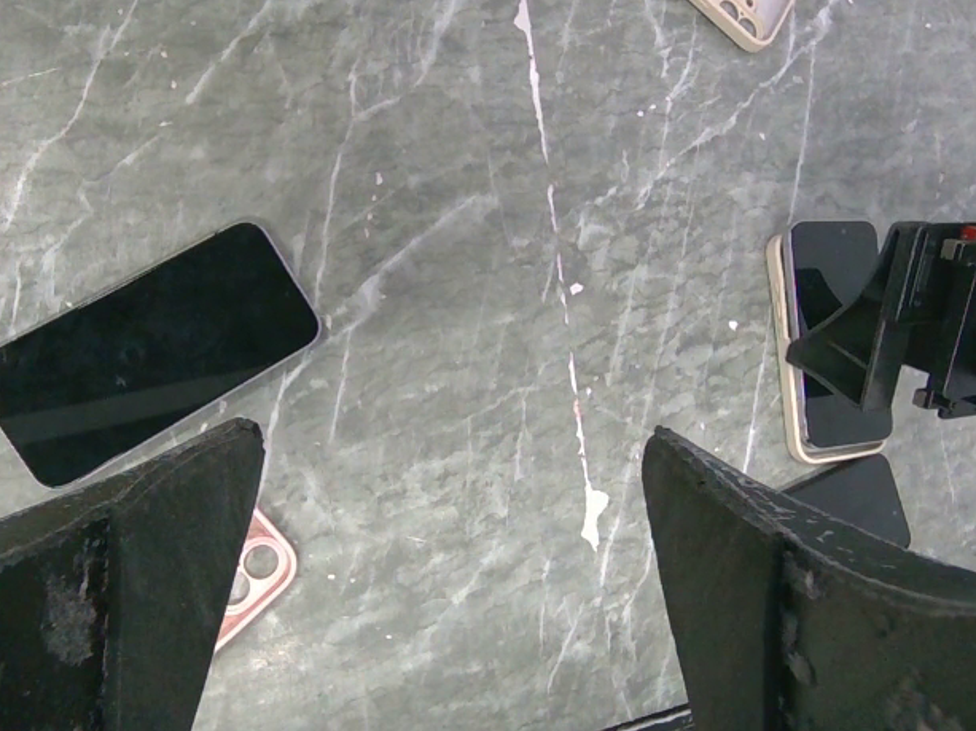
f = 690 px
- In the picture, is moving to the phone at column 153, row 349 from the centre a move away from or towards the left edge?
- Towards
- Would the phone be on the right or left hand side of a person facing the camera head-on?
- Right
